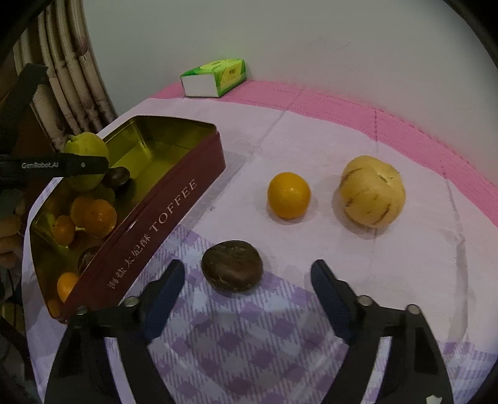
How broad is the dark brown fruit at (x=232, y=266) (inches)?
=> 1.6 inches
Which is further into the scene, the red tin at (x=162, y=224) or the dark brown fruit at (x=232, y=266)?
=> the red tin
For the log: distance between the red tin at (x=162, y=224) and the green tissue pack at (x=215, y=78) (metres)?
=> 0.315 metres
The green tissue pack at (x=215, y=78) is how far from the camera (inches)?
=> 12.1 inches
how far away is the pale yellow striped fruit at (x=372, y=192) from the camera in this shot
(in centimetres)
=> 11.9 centimetres
